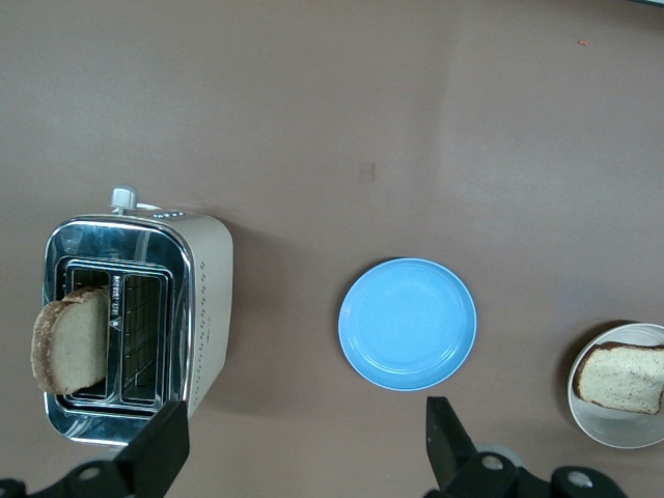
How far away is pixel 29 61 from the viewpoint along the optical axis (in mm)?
543

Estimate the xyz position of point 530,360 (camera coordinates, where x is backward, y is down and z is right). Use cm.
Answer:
(-61.1, 16.4, 29.8)

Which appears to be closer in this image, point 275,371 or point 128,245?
point 128,245

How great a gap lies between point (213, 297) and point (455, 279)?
0.332 meters

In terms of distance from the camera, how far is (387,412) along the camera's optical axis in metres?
0.622

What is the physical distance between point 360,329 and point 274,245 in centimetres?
17.7

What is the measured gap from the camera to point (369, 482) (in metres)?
0.640

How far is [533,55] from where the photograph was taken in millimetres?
547

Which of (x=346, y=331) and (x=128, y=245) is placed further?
(x=346, y=331)

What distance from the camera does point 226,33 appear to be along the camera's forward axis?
0.540 m

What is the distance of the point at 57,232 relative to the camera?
0.397 m

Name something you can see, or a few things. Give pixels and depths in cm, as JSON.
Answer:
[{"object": "toaster", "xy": [202, 301], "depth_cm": 44.0}]

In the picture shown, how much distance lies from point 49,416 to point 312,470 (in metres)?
0.383

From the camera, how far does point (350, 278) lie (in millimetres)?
591

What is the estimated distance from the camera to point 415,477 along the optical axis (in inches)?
25.16

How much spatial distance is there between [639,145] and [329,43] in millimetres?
460

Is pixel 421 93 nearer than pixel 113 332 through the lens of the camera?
No

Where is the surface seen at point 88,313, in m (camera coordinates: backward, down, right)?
(-0.404, 0.061, -0.250)
